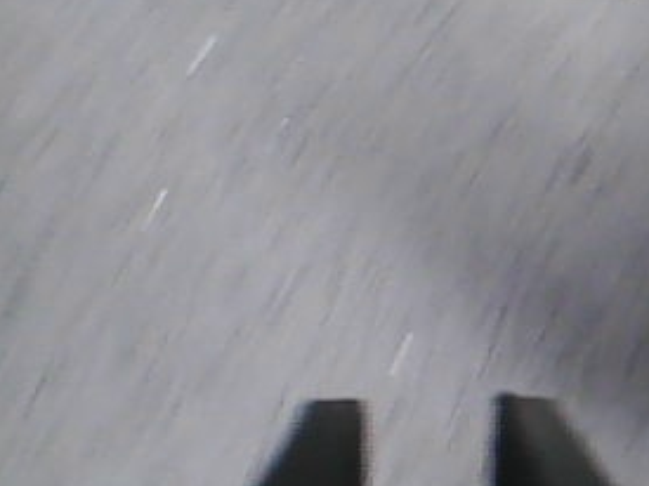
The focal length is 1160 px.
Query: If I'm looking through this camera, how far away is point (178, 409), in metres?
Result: Roughly 0.286 metres.
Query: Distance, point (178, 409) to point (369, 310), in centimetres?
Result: Somewhere around 5.2 centimetres.
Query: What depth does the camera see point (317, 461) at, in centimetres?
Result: It's roughly 9.8 centimetres from the lens.
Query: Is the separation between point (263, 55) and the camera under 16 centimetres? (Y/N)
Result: N
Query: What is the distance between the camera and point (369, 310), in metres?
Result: Looks like 0.281 metres.
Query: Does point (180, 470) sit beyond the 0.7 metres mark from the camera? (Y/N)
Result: N
